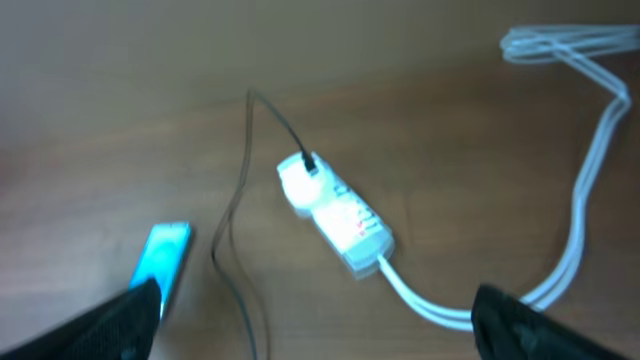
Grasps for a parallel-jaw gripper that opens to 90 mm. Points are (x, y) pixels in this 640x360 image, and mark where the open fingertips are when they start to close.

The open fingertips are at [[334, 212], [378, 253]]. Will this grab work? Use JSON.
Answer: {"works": false, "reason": "too_narrow"}

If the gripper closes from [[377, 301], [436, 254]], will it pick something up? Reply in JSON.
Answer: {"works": false, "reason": "off_balance"}

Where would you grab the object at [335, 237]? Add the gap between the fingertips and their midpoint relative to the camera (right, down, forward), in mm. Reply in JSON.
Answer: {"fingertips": [[330, 255], [380, 211]], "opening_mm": 90, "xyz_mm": [51, 70, 423]}

